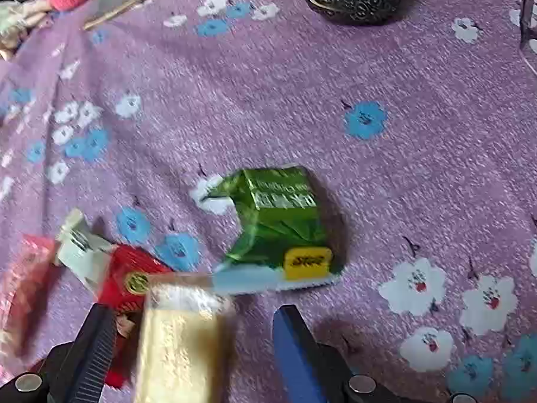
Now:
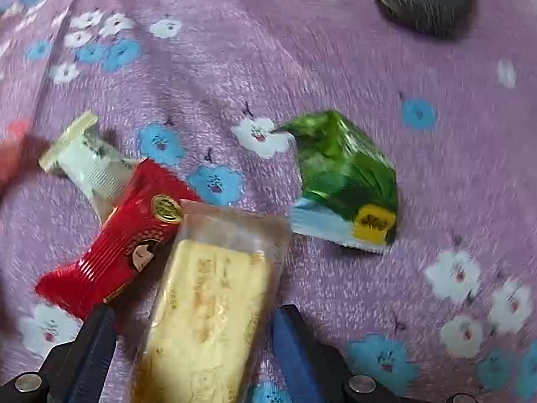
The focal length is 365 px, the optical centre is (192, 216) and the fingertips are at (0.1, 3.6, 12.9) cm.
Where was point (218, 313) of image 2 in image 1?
[183, 365]
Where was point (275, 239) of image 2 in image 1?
[218, 296]
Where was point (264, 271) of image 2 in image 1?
[213, 325]
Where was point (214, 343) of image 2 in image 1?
[184, 388]
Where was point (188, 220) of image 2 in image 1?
[150, 291]
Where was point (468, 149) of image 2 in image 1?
[425, 140]
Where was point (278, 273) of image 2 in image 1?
[226, 323]
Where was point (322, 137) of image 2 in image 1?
[241, 196]
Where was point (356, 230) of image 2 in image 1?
[290, 273]
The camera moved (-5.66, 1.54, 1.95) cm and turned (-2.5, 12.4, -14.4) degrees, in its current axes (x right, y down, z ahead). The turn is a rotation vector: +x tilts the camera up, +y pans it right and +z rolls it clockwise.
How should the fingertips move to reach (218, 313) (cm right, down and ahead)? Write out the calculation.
In image 1: (183, 365)
Lens distortion: small
Without the rotation = (183, 365) rotated by (2.5, -12.4, 14.4) degrees = (68, 335)
Disparity in x = 68 - 218 = -150 px
Pixels from centre = 68 - 192 = -124 px
Depth = (focal length * move right - pixels from centre * move ahead) / disparity = (365 * (-5.66) - (-124) * 1.95) / (-150) = (-2065.9 - (-241.8)) / (-150) = -1824.1 / (-150) = 12.2 cm
Right of the camera = (x - centre x) * depth / focal length = (218 - 192) * 12.2 / 365 = 0.9 cm
Down from the camera = (y - centre y) * depth / focal length = (313 - 216) * 12.2 / 365 = 3.2 cm
Offset = (right, down, depth) - fingertips = (0.9, 3.2, 12.2) - (0.1, 3.6, 12.9) = (0.8, -0.4, -0.7) cm
Would closing now pinch that exact spot? yes
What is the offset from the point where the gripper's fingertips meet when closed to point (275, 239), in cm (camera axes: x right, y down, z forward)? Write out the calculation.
In image 1: (218, 296)
Lens distortion: small
Without the rotation = (218, 296) rotated by (2.5, -12.4, 14.4) degrees = (121, 275)
Disparity in x = 121 - 275 = -154 px
Pixels from centre = 121 - 192 = -71 px
Depth = (focal length * move right - pixels from centre * move ahead) / disparity = (365 * (-5.66) - (-71) * 1.95) / (-154) = (-2065.9 - (-138.45)) / (-154) = -1927.45 / (-154) = 12.5 cm
Right of the camera = (x - centre x) * depth / focal length = (275 - 192) * 12.5 / 365 = 2.8 cm
Down from the camera = (y - centre y) * depth / focal length = (239 - 216) * 12.5 / 365 = 0.8 cm
Offset = (right, down, depth) - fingertips = (2.8, 0.8, 12.5) - (0.1, 3.6, 12.9) = (2.7, -2.8, -0.4) cm
Would closing now pinch that exact spot? no
